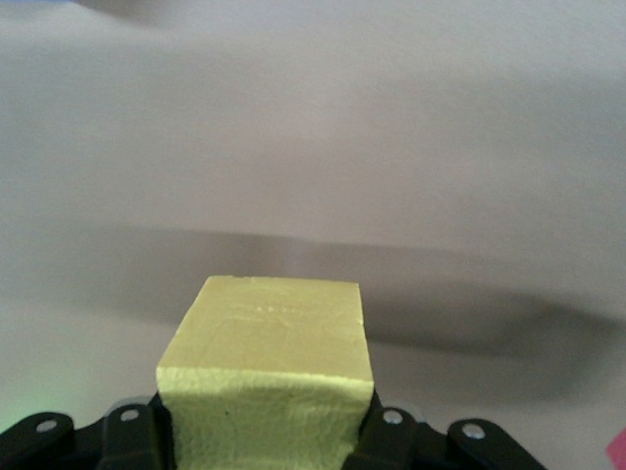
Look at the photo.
Which has the larger distance to the camera, the yellow cube at column 269, row 374 or the spot at pixel column 430, row 236?
spot at pixel column 430, row 236
Which has the larger distance to the camera, the spot at pixel column 364, row 442 or the spot at pixel column 614, row 136?
spot at pixel column 614, row 136
Which has the larger distance to the camera, the spot at pixel column 282, row 425 or the spot at pixel column 545, row 7?
spot at pixel column 545, row 7
Which has the larger distance to the camera, the spot at pixel column 255, row 439 or the spot at pixel column 565, row 402?
spot at pixel column 565, row 402
How far is the spot at pixel column 565, row 402 located from the yellow cube at column 269, row 374? (in centimeters) Digits only.
23.2
what is distance between the spot at pixel column 614, row 136 and the spot at pixel column 545, row 7
(in centimeters) Digits only.
6.5
Work out how far the spot at pixel column 430, row 236 is from the spot at pixel column 255, row 439. (in centimeters) Digits only.
13.8
